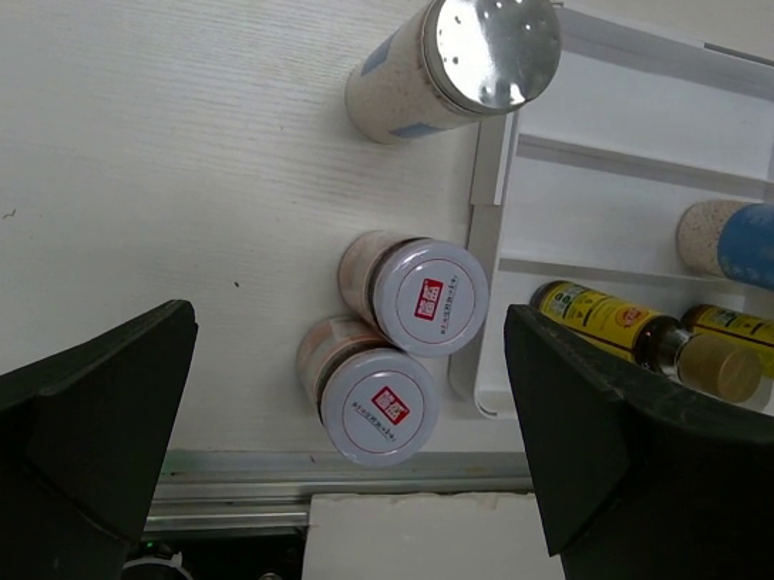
Is my end effector aligned on the white shaker jar seen at (477,54) inside 3 centimetres?
Answer: no
Measure the sideways offset of the silver lid seen at (492,27) from the jaws. Give it in cm.
Answer: right by 5.5 centimetres
How far do I need to slide sideways to line up with the white tray seen at (650,125) in cm?
Answer: right by 21.8 centimetres
